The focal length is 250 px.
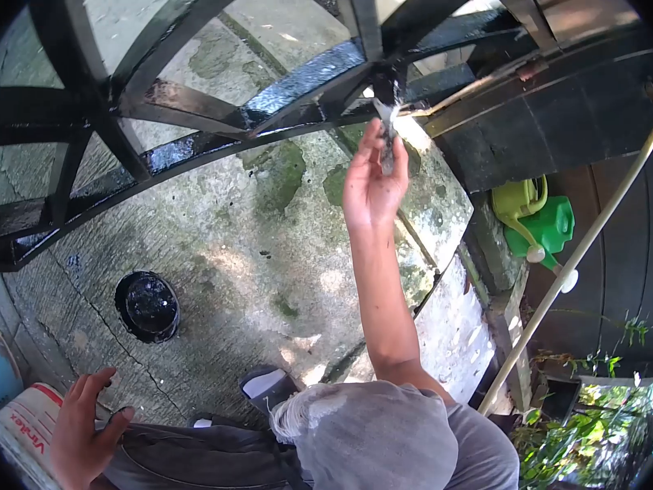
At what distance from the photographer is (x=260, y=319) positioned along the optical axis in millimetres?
490

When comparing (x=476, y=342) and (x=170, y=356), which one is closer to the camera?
(x=170, y=356)

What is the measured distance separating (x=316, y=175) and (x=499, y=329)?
99.5 cm

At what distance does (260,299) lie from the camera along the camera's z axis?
0.49 metres

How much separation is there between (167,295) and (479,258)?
38.60 inches

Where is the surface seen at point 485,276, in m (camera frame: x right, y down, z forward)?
(0.640, 0.127, 0.860)

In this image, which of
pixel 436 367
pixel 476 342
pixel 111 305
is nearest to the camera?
pixel 111 305

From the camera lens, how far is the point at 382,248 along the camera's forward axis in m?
0.31

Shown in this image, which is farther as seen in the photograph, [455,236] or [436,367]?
[436,367]

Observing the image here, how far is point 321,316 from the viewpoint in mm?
522

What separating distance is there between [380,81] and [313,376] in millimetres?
589

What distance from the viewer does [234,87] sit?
423mm

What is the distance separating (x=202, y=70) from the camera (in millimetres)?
401

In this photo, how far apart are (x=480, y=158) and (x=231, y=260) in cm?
64.2

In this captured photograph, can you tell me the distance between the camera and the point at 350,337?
21.39 inches

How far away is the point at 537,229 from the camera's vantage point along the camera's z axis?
23.82 inches

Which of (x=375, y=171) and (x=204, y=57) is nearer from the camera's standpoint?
(x=375, y=171)

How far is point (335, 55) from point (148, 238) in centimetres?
46.3

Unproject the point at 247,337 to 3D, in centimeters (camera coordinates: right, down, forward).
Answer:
(-16.6, 19.5, 48.7)

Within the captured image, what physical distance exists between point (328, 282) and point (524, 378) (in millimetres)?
1446

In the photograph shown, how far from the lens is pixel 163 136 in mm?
403

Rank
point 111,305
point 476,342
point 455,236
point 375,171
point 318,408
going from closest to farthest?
1. point 318,408
2. point 375,171
3. point 111,305
4. point 455,236
5. point 476,342

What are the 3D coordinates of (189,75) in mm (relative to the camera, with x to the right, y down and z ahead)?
(-304, -373, 398)
